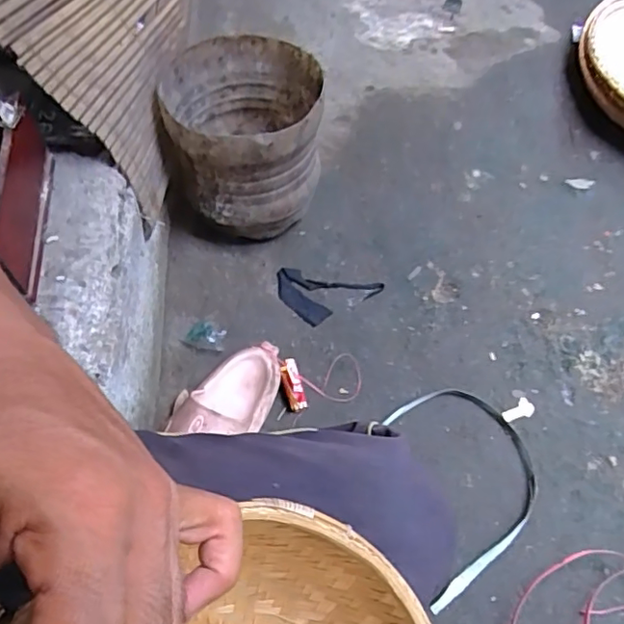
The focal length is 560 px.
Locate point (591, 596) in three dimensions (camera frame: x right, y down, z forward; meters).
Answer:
(0.369, 0.378, 0.712)

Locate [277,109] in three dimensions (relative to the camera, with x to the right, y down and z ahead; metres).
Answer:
(-0.062, -0.341, 1.015)

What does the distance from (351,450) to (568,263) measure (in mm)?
830

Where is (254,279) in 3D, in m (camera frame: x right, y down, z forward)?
(-0.101, -0.051, 0.977)

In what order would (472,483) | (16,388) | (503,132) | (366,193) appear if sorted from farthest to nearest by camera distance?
(503,132) → (366,193) → (472,483) → (16,388)

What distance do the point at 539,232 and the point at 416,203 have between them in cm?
23.7

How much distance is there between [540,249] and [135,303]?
29.02 inches

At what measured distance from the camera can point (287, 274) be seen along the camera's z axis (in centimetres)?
98.9

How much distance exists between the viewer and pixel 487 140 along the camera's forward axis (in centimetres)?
119.6

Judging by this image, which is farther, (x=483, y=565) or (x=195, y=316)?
(x=195, y=316)

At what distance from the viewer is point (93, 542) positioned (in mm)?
145

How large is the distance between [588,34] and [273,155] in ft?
2.808

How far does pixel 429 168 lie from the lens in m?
1.138

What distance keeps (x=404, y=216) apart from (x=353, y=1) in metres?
0.648

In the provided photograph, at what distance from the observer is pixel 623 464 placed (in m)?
0.839

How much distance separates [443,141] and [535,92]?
0.250m

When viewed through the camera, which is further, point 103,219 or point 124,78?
point 124,78

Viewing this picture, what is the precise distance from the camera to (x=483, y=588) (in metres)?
0.716

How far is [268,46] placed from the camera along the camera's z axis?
0.944 metres

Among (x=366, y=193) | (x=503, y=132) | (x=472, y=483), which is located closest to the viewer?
(x=472, y=483)

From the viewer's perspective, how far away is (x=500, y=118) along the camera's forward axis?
1225 mm

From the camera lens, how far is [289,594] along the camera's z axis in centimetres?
33.9

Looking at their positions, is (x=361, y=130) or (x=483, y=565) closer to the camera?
(x=483, y=565)
